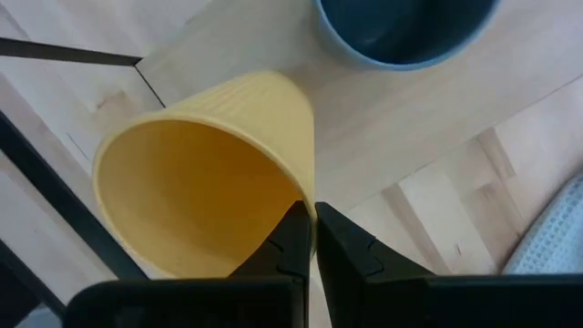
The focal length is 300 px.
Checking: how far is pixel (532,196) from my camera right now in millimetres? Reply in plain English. About 291 millimetres.
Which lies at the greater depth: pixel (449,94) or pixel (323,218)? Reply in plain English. That would be pixel (449,94).
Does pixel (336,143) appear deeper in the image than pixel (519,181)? no
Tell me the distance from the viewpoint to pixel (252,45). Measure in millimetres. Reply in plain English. Roughly 226 millimetres from the viewpoint.
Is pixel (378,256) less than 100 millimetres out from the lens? yes
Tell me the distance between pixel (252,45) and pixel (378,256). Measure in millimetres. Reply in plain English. Best guess: 199 millimetres.
